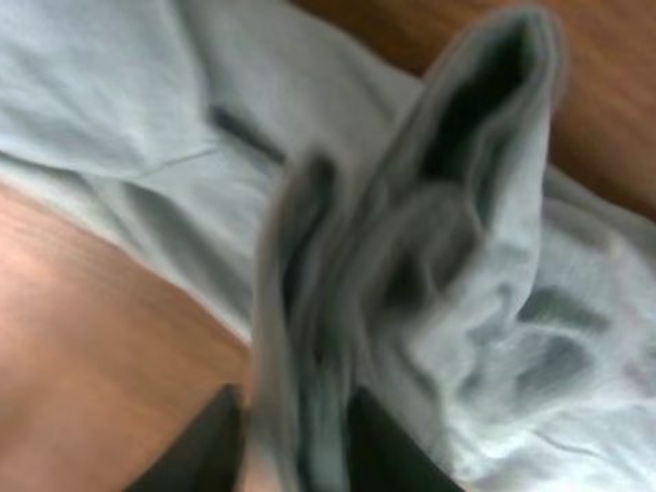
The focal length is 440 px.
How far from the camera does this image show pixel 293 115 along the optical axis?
17.0 centimetres

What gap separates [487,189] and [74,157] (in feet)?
0.57

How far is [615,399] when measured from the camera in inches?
7.03

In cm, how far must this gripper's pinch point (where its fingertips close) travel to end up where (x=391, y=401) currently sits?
9.7

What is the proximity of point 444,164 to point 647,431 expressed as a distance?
132 millimetres

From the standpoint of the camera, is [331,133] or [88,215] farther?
[88,215]

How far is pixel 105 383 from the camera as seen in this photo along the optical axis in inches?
9.35

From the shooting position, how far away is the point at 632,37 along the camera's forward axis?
0.519 ft

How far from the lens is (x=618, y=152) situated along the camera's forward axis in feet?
0.55

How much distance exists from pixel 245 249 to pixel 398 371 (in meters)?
0.08

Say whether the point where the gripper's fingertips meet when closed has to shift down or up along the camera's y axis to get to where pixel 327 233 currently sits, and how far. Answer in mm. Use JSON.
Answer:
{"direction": "up", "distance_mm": 40}

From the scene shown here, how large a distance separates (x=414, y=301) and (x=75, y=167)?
15.9 cm

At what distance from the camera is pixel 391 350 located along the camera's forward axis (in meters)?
0.18

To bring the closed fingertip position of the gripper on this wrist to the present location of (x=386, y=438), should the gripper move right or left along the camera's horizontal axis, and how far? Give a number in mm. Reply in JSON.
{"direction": "right", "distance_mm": 17}

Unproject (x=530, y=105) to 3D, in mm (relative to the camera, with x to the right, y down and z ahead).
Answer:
(68, -47, 155)

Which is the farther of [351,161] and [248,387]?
[248,387]

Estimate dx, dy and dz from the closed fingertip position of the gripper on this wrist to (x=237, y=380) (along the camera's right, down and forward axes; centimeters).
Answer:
(-3.9, 3.4, 12.8)

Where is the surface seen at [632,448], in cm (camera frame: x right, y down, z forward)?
(12.0, 8.0, 18.5)

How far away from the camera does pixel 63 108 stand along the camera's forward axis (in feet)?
0.60

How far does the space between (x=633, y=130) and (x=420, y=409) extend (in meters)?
0.13

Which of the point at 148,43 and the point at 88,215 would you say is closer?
the point at 148,43

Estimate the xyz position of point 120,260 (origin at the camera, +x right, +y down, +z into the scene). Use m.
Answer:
(-0.104, 0.007, 0.214)

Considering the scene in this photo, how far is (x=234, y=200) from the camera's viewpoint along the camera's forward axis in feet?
0.60

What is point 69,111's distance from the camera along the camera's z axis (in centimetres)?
18.4

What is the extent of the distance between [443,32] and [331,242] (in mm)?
88
